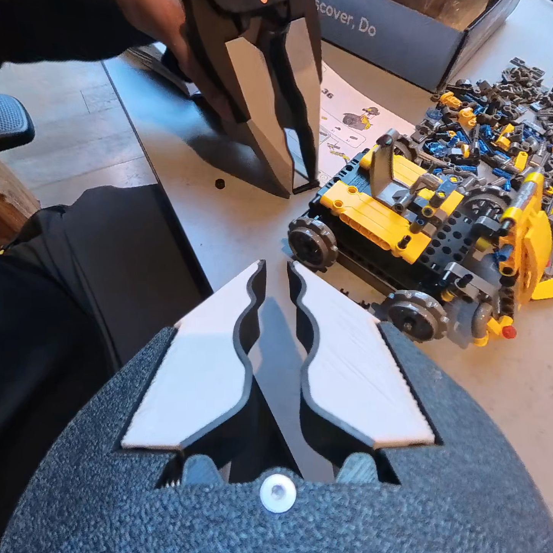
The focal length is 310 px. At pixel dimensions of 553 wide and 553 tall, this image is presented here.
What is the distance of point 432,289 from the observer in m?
0.196

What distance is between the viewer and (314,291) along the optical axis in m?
0.112

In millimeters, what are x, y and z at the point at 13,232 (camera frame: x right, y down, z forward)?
(-762, -123, 919)

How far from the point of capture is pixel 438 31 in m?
0.295

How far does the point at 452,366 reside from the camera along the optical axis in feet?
0.641

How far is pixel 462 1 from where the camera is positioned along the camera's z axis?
309mm

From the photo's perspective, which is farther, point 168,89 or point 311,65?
point 168,89

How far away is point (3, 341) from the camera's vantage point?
0.187 m

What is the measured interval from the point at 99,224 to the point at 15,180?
89.8cm

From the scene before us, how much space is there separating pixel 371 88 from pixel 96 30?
0.819 ft

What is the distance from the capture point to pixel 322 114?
306mm

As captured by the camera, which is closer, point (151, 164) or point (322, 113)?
point (151, 164)

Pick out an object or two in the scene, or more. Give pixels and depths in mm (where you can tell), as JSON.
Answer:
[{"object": "small black ring", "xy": [219, 183]}, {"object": "pin", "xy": [304, 187], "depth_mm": 260}, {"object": "dark cardboard box", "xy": [410, 17], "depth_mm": 302}]

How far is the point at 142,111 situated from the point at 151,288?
0.541 feet

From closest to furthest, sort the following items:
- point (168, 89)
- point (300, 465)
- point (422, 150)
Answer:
point (300, 465), point (422, 150), point (168, 89)

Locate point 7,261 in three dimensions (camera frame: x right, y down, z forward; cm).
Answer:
(-27.2, -1.4, 31.8)

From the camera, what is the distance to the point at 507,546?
4.6 cm

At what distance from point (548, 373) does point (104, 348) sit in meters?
0.339
